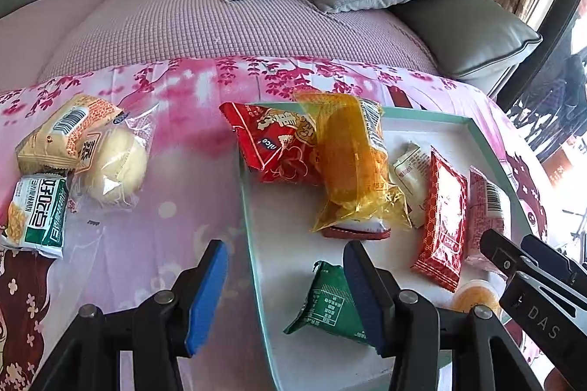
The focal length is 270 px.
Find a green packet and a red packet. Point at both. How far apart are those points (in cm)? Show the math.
Green packet: pixel (328, 305), depth ≈ 14.1 cm
Red packet: pixel (276, 144), depth ≈ 16.3 cm
Difference in the image plane ≈ 9.9 cm
Depth difference = 16.3 − 14.1 = 2.2 cm
Total distance = √(difference in the image plane² + depth difference²) = √(9.9² + 2.2²) = 10.1 cm
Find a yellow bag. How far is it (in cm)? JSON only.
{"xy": [350, 162], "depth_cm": 14.9}
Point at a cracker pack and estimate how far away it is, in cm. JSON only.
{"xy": [66, 131], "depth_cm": 15.0}
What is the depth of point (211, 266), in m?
0.096
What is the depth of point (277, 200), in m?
0.203
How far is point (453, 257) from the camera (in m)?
0.180
